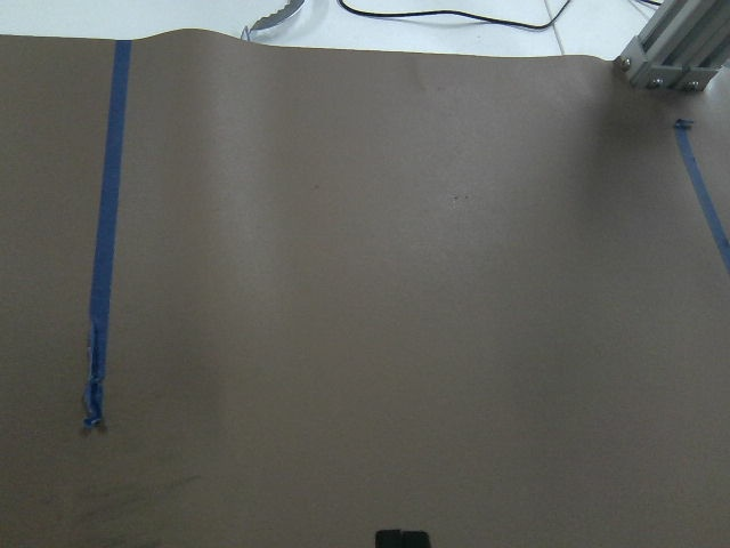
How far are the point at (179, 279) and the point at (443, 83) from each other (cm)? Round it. 23 cm
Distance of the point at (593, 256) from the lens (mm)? 345 mm
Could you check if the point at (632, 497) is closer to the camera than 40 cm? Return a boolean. true
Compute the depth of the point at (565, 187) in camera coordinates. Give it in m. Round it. 0.36 m
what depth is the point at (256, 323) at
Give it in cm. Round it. 29 cm
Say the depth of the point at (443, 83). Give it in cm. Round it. 38 cm
